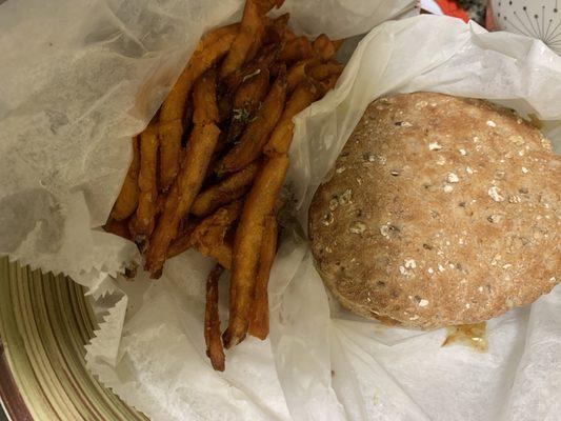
What's the camera's distance to the oat-topped bun at (440, 213)?
Options: 10.0 inches | 25.4 inches | 6.3 inches | 16.0 inches
16.0 inches
Please report the distance between the lens and the surface at (187, 152).
Options: 9.1 inches | 15.5 inches
15.5 inches
More than 20 inches between the camera and the fry at (251, 245)?
Options: Yes | No
No
distance the oat-topped bun at (440, 213) and the fry at (251, 245)
Options: 0.7 inches | 6.9 inches | 1.5 inches | 3.2 inches
3.2 inches
Checking: how far is the surface at (516, 234) from the surface at (62, 292)?
Options: 12.3 inches | 8.0 inches
8.0 inches
How much distance separates the camera from the surface at (516, 234)?
Options: 7.1 inches | 16.2 inches | 10.7 inches
16.2 inches
What distance separates the surface at (308, 114) from the camera?
Options: 10.2 inches | 25.5 inches | 16.1 inches | 6.5 inches
16.1 inches
